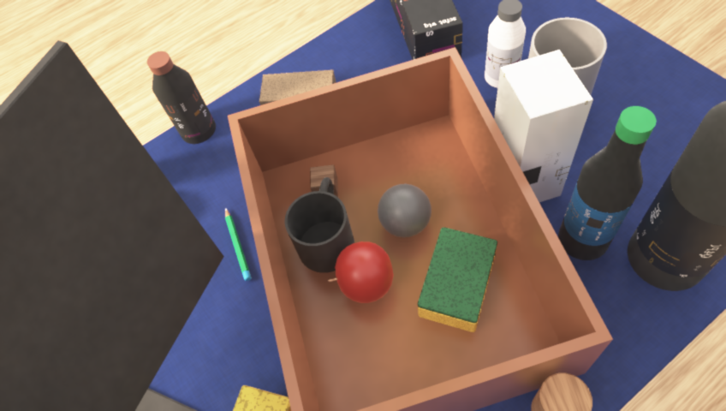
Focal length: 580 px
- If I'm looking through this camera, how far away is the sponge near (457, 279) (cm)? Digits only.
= 66.2
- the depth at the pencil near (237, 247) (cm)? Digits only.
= 75.5
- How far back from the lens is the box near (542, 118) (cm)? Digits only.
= 59.1
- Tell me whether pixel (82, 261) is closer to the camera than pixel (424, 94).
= Yep
